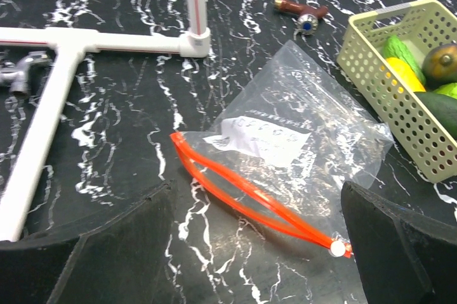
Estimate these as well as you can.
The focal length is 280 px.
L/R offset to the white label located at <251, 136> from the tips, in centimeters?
1.0cm to the left.
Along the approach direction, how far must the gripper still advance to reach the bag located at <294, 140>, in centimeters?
12.0cm.
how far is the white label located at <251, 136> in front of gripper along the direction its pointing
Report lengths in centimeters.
13.0cm.
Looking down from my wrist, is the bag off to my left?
No.
